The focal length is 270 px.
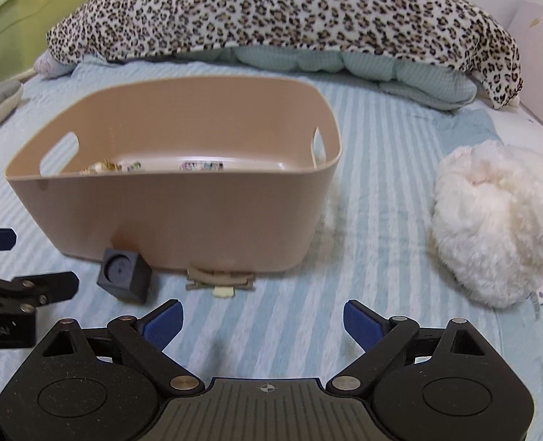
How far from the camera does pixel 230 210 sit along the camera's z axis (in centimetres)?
17.0

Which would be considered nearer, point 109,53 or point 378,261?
point 378,261

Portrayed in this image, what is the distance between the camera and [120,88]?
0.283 meters

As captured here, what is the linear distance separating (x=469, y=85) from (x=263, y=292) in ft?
2.472

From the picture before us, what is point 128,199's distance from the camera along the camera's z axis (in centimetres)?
15.9

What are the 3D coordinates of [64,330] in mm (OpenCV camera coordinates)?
(-71, 36, 68)

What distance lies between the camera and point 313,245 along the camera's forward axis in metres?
0.265

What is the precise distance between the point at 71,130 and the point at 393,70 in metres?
0.711

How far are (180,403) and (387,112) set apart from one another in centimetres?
60.7

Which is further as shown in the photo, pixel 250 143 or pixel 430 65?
pixel 430 65

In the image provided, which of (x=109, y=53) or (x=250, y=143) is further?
(x=109, y=53)

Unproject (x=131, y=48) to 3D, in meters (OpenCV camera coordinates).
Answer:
(-0.424, -0.542, 0.644)

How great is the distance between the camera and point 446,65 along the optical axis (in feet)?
1.568

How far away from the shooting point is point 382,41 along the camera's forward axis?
0.512 metres

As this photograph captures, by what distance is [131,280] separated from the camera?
0.610 feet

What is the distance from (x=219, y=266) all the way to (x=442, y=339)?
0.180m

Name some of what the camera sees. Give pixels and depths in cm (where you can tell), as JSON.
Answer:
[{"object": "beige hair clip", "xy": [220, 280], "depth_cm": 22.4}, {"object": "leopard-print blanket", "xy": [287, 19], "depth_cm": 53.3}, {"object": "tan plastic bin", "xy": [181, 210], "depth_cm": 16.9}, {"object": "green storage box", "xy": [23, 23]}, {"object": "white plush toy", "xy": [496, 225], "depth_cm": 19.7}, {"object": "dark grey cube", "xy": [124, 275], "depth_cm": 18.9}]

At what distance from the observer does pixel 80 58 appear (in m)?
0.653
